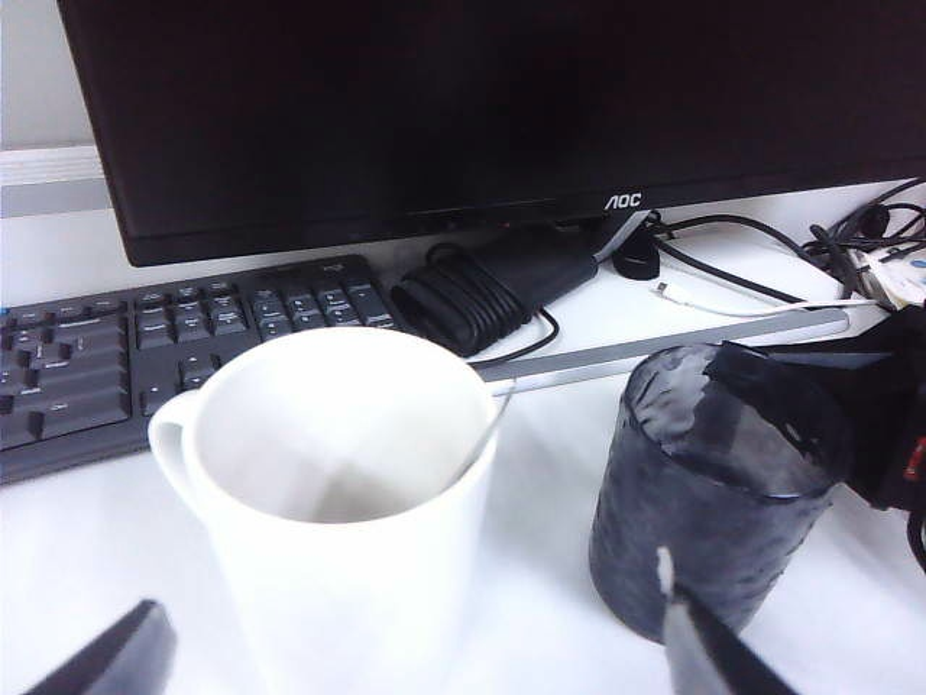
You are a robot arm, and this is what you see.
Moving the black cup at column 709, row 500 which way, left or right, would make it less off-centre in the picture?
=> left
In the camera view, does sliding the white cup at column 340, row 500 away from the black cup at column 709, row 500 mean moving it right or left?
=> left
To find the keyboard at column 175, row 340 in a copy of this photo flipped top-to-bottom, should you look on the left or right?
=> left
